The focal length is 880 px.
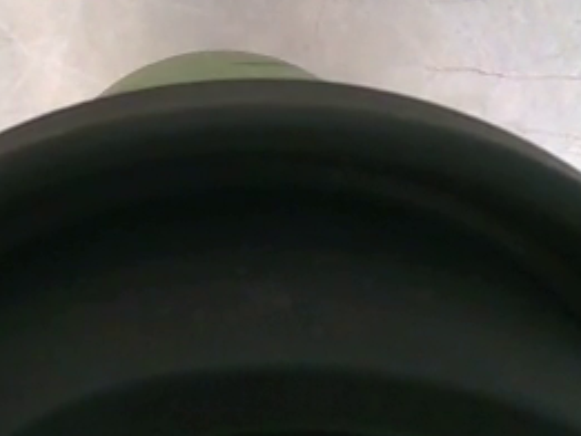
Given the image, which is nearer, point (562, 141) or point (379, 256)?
point (379, 256)

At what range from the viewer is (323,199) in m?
0.062

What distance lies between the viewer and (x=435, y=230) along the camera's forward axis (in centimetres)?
6.4

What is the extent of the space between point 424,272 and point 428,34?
158 mm

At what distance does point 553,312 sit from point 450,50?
154 millimetres

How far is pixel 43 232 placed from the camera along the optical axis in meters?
0.061

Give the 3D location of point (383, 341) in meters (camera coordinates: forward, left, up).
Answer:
(0.052, -0.005, -0.007)

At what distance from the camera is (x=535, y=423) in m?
0.052

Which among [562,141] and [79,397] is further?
[562,141]

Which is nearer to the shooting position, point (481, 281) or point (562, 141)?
point (481, 281)

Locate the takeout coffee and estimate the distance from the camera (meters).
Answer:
[241, 310], 0.053 meters

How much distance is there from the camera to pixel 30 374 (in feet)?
0.170

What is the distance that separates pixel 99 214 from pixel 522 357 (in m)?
0.030

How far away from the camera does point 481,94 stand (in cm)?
21.3

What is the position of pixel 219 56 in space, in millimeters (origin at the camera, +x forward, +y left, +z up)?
(198, 16, 37)

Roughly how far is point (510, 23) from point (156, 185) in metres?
0.167

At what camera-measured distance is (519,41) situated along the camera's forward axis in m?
0.211

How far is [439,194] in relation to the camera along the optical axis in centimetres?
6.3
